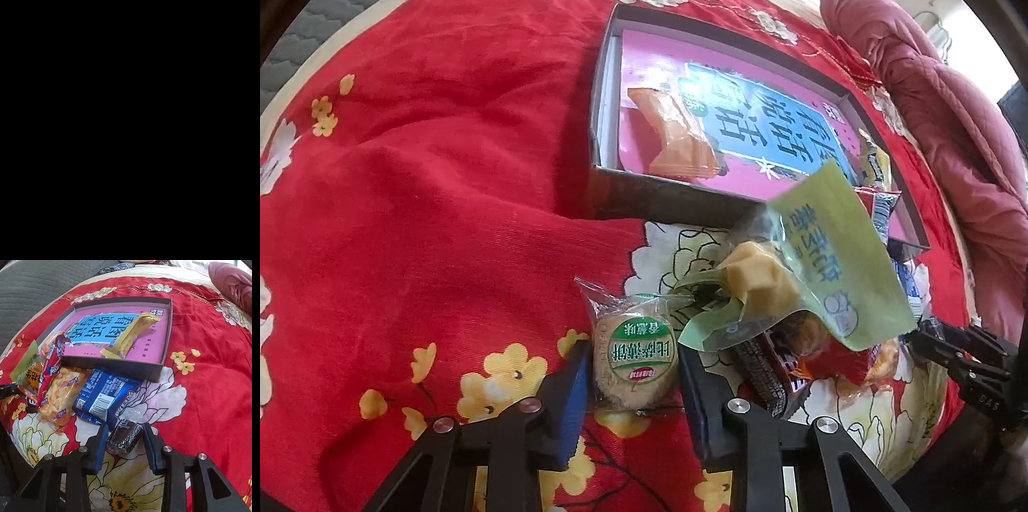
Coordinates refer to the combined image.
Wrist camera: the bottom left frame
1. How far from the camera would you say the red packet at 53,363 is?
The depth is 14.4 centimeters.
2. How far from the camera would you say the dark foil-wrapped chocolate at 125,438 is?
The depth is 9.7 centimeters.
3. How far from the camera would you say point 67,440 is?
The depth is 12.6 centimeters.
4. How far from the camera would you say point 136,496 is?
The depth is 8.2 centimeters.
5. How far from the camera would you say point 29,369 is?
The depth is 14.9 centimeters.
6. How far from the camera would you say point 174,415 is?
The depth is 12.0 centimeters.
